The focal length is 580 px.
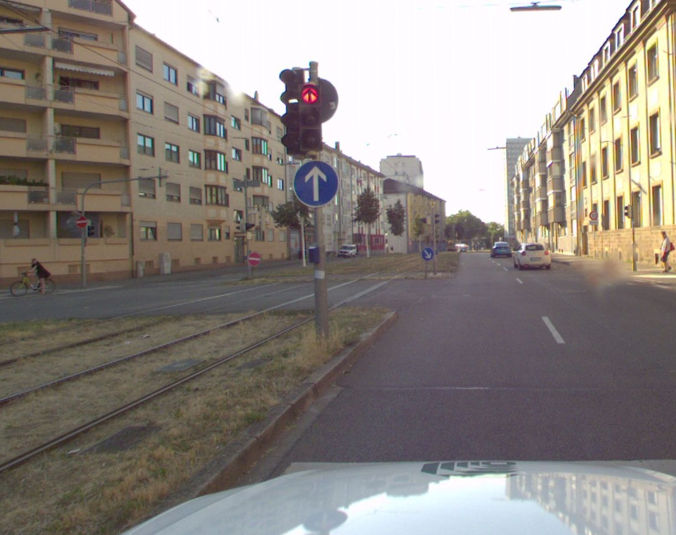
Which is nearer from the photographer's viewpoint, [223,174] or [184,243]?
[184,243]

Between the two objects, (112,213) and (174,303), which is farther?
(112,213)

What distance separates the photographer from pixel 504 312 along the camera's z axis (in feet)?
38.8

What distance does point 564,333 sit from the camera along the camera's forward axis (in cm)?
890

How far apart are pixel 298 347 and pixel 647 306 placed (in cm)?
812

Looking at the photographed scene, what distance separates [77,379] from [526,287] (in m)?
13.5

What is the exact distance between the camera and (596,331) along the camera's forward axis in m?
8.96

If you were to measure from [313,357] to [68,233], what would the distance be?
2727cm

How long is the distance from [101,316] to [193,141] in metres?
34.3

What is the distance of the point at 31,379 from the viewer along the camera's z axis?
25.7 feet

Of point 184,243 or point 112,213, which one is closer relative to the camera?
point 112,213

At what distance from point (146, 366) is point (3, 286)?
3009cm

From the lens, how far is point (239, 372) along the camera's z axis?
7092mm

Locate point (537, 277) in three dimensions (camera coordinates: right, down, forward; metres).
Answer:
(8.39, 0.43, 22.98)

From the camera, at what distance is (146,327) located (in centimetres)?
1202

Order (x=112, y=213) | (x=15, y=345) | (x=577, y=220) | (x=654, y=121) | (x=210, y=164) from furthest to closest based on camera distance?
(x=210, y=164), (x=577, y=220), (x=112, y=213), (x=654, y=121), (x=15, y=345)

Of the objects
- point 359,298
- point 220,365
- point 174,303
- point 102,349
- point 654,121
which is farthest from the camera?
point 654,121

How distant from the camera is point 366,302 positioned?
14694mm

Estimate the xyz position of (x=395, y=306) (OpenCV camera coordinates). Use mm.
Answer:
(1428, 898, 13457)

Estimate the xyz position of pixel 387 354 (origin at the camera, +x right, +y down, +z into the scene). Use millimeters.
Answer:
(738, 1163, 7946)

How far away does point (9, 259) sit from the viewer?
34.2 metres

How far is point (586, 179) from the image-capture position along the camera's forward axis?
39625 mm

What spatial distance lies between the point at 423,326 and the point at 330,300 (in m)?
5.64
